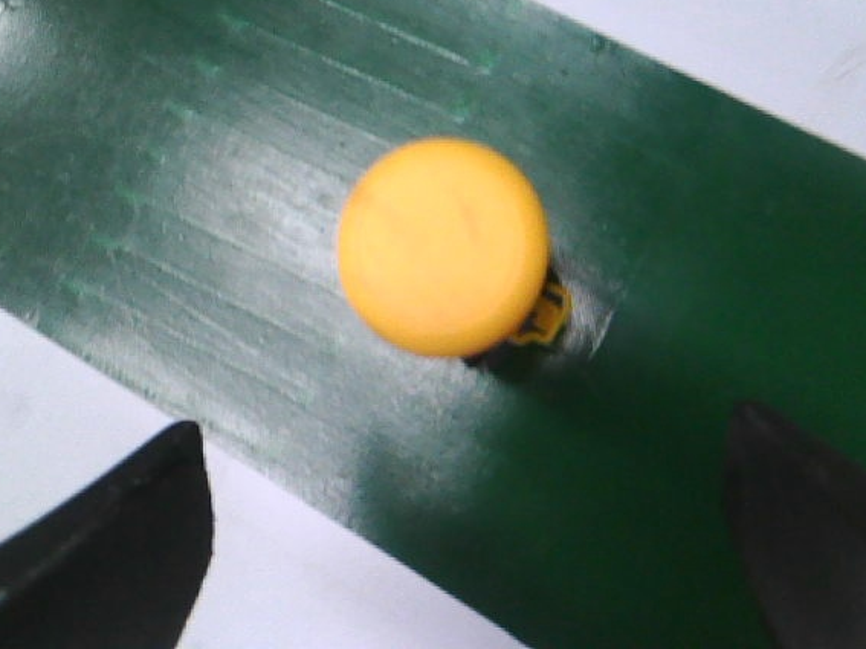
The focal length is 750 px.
Q: Can you estimate how wide the yellow button actually is in centimeters? Just the number.
A: 3.8
